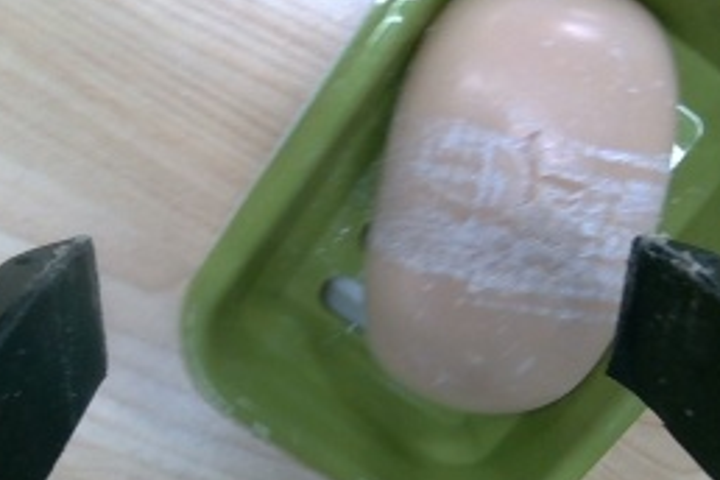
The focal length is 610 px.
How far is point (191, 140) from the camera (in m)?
0.15
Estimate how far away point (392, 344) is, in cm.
12.3
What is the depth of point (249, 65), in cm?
14.7
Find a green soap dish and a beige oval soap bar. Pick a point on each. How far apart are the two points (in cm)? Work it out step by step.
Green soap dish: at (467, 475), depth: about 13.8 cm
Beige oval soap bar: at (526, 174), depth: about 10.9 cm
Difference in the image plane: about 6.5 cm
Depth difference = 13.8 - 10.9 = 2.9 cm
Total distance = sqrt(difference in the image plane^2 + depth difference^2) = sqrt(6.5^2 + 2.9^2) = 7.1 cm
